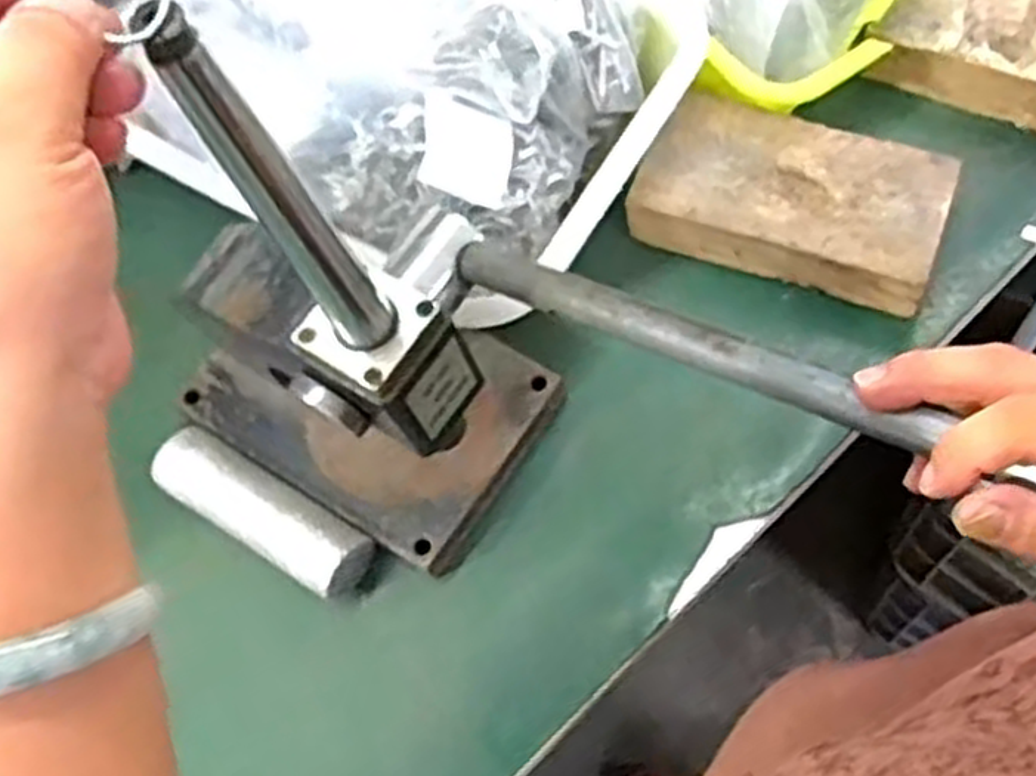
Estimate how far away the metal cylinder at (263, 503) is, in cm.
58.7
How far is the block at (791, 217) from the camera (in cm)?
63.9
